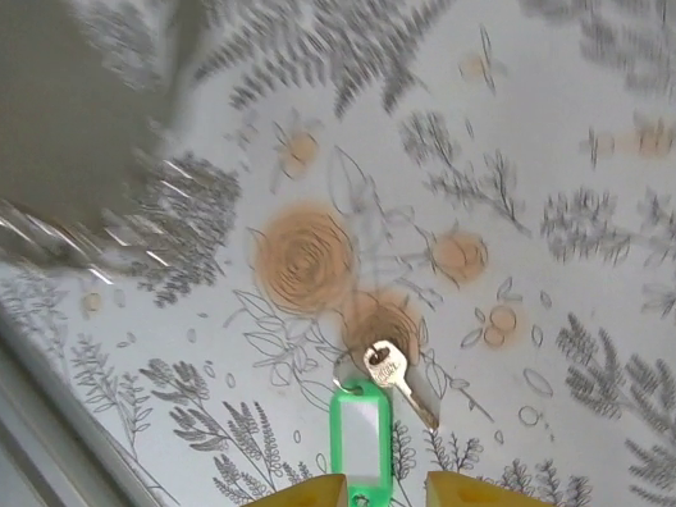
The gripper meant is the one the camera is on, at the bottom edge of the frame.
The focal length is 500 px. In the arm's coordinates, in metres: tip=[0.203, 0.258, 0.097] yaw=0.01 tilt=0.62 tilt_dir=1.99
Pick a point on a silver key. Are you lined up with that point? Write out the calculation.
Silver key: pixel (397, 371)
Going straight down, the gripper lands at: (449, 439)
Error right in the image ≈ -0.017 m
Error up in the image ≈ 0.023 m
Image right, in the arm's axes = (cos(yaw), sin(yaw)) = (cos(0.01), sin(0.01)) = (1.000, 0.010)
Image up, in the arm's axes = (-sin(yaw), cos(yaw)) = (-0.010, 1.000)
Move = error right × image right + error up × image up = -0.017 × (1.000, 0.010) + 0.023 × (-0.010, 1.000) = (-0.017, 0.023) m
Goal = tip + move = (0.203, 0.258) + (-0.017, 0.023) = (0.186, 0.281) m
Length of the move = √((-0.017)² + 0.023²) = 0.029 m
Lined up (within 0.02 m)? 0.029 ≥ 0.02, so no
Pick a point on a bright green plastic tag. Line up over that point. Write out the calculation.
Bright green plastic tag: pixel (361, 442)
Going straight down, the gripper lands at: (449, 439)
Error right in the image ≈ -0.031 m
Error up in the image ≈ -0.002 m
Image right, in the arm's axes = (cos(yaw), sin(yaw)) = (cos(0.01), sin(0.01)) = (1.000, 0.010)
Image up, in the arm's axes = (-sin(yaw), cos(yaw)) = (-0.010, 1.000)
Move = error right × image right + error up × image up = -0.031 × (1.000, 0.010) + (-0.002) × (-0.010, 1.000) = (-0.031, -0.002) m
Goal = tip + move = (0.203, 0.258) + (-0.031, -0.002) = (0.172, 0.256) m
Length of the move = √((-0.031)² + (-0.002)²) = 0.031 m
Lined up to begin with (within 0.02 m)? 0.031 ≥ 0.02, so no
